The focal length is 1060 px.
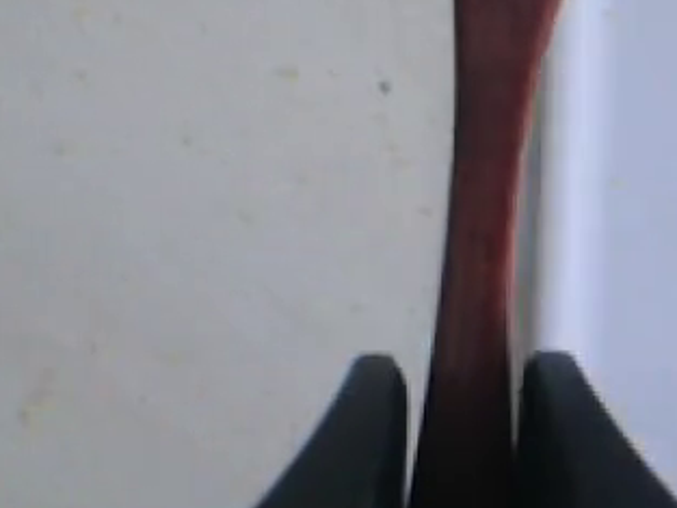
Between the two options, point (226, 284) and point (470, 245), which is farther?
point (226, 284)

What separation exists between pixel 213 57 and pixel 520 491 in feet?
0.592

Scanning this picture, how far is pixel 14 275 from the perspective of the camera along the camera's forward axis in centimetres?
26.0

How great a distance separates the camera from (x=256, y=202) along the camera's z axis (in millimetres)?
265

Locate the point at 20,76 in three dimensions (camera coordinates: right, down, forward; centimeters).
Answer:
(-7.4, -4.2, 26.0)

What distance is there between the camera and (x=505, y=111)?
0.349 feet

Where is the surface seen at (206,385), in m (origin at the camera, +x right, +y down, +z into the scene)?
(-0.031, 0.031, 0.264)

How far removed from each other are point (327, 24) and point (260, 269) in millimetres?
63

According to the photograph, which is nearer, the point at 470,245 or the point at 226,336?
the point at 470,245

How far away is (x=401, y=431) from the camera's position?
3.90 inches

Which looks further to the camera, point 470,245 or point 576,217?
point 576,217

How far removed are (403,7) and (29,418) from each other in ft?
0.432

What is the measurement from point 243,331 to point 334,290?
0.024 meters

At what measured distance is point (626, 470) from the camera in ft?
0.300

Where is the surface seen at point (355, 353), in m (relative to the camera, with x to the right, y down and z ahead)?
(0.004, 0.024, 0.267)

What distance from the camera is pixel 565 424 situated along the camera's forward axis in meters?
0.099

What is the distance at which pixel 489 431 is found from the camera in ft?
0.345

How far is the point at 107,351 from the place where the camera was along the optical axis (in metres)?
0.262

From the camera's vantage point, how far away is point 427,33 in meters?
0.269

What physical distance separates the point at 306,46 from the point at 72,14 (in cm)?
5.5
